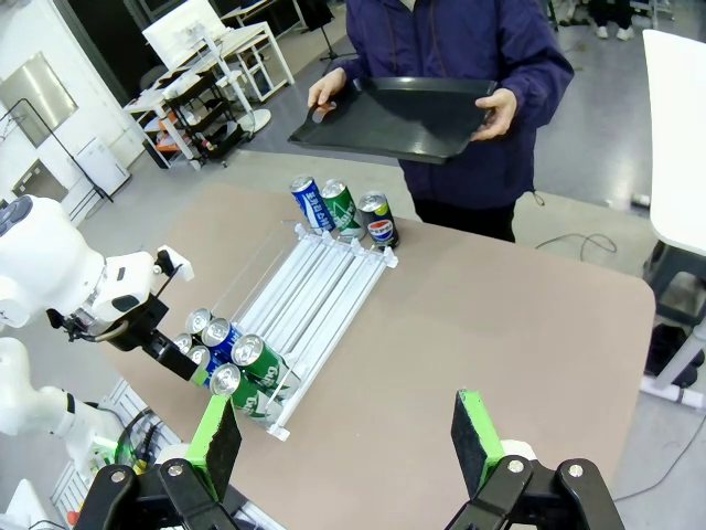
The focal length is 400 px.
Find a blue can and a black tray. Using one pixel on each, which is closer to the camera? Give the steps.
Blue can: at (305, 190), depth ~ 75.9 cm
Black tray: at (410, 109), depth ~ 65.3 cm
Comparison: 65.3 < 75.9
Answer: black tray
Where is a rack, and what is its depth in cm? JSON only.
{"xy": [312, 287], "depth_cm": 76.4}
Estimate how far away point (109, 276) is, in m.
0.399
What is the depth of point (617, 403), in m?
0.464
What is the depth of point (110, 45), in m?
2.968
